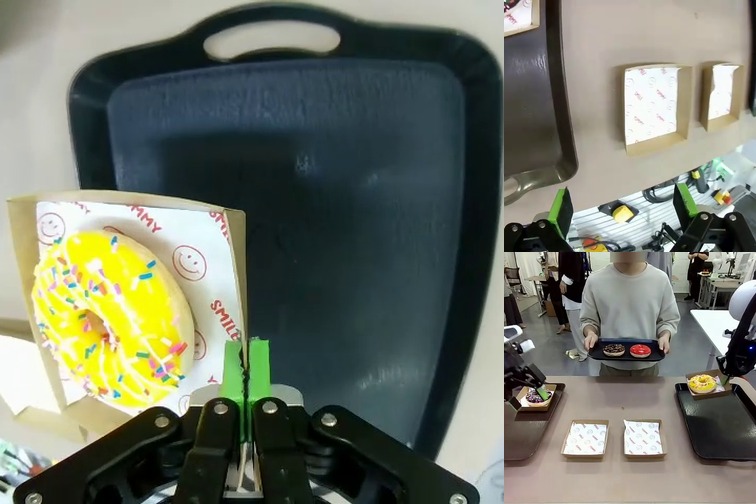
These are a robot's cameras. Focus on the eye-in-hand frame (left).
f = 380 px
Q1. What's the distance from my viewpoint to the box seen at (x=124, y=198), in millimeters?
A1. 145 mm

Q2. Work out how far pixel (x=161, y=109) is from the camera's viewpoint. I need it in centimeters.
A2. 25 cm

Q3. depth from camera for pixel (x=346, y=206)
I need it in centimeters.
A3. 25 cm

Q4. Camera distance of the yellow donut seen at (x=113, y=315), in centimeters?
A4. 15 cm

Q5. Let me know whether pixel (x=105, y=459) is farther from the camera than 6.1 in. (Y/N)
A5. N

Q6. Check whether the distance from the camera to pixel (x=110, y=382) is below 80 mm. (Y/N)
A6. N

